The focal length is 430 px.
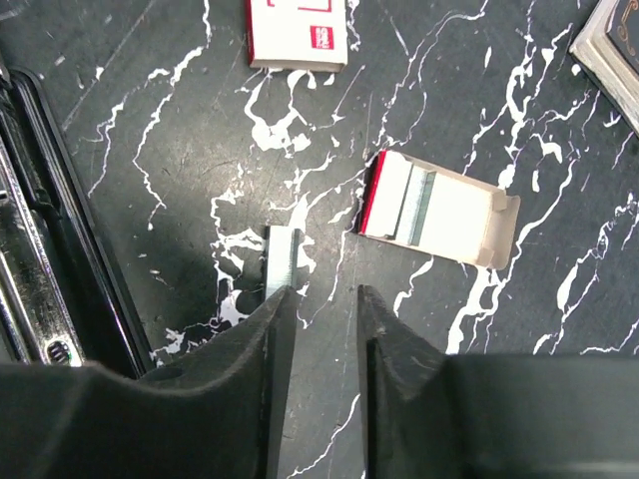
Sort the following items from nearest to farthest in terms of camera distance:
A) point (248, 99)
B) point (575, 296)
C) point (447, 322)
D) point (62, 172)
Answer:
point (62, 172) → point (248, 99) → point (447, 322) → point (575, 296)

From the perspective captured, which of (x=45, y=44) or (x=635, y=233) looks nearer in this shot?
(x=45, y=44)

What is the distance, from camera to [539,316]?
0.23 meters

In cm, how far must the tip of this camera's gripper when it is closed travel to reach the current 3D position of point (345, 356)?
6.1

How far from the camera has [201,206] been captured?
177mm

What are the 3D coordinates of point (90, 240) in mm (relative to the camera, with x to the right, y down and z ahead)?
(-81, 1, 159)

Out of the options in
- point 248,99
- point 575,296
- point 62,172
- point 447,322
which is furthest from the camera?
point 575,296

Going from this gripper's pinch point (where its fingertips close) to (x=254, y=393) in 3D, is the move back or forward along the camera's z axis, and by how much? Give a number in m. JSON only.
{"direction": "back", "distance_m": 0.069}

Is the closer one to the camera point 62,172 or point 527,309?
point 62,172

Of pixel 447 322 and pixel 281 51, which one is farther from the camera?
pixel 447 322

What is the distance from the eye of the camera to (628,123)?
24.2cm

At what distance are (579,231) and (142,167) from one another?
0.741 ft

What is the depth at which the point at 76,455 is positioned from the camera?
0.112ft

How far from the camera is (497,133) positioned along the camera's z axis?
8.49 inches

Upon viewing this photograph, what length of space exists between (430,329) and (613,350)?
131 mm

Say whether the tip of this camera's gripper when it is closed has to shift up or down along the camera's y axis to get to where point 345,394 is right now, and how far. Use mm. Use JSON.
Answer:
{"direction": "down", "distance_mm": 53}

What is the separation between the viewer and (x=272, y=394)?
99 millimetres

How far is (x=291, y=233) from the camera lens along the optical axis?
188mm

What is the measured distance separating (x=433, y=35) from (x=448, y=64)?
1.5 centimetres

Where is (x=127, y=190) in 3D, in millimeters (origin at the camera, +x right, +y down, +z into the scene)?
(-73, -19, 169)

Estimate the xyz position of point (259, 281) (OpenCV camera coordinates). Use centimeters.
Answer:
(-2.5, 1.8, 18.5)

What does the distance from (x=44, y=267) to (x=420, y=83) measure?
0.17 metres

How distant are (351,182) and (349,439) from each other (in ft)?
0.39

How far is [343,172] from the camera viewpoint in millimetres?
193

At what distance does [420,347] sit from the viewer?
9.0 cm

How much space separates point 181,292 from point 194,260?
14mm

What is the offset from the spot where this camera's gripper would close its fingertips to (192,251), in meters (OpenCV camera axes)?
(-0.053, -0.014, 0.028)
